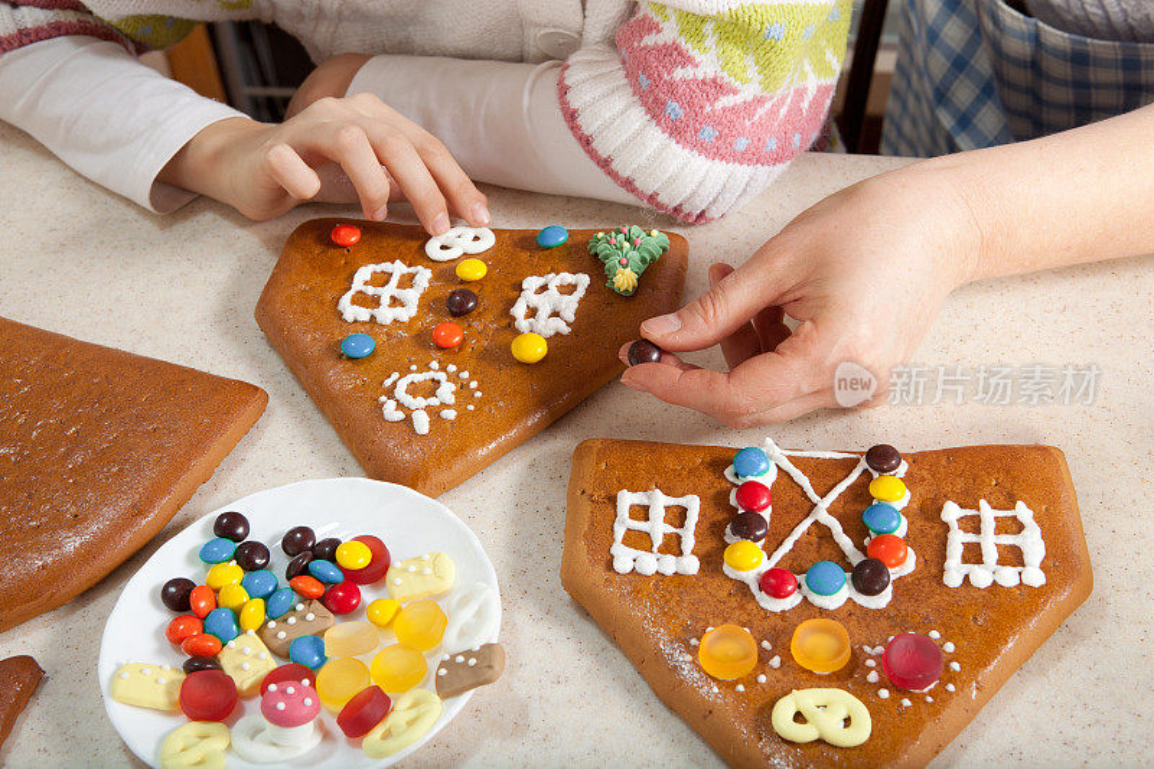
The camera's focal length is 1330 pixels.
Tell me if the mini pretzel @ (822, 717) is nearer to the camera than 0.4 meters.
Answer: no
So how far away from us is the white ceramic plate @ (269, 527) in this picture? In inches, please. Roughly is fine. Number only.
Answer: 22
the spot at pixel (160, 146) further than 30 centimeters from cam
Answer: yes
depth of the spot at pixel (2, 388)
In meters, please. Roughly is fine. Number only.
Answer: 0.62
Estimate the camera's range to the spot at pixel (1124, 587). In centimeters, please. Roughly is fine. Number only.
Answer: 54
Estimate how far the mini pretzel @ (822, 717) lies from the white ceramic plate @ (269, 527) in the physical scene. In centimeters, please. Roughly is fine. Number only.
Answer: 24
